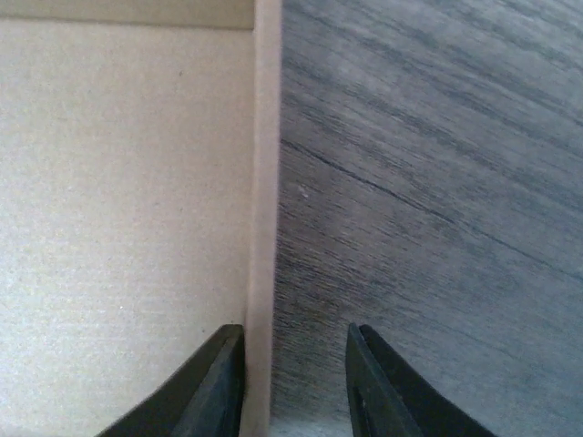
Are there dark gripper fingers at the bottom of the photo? Yes, two dark fingers reach in from the bottom edge.
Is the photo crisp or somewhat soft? Somewhat soft and blurry
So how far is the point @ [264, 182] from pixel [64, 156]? Somewhere around 5.7 cm.
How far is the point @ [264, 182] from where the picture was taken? Maybe 10.4 cm.
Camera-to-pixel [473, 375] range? Looks like 11.0 cm.
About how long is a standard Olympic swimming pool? 50 metres
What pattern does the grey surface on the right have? Wood-grain streaks
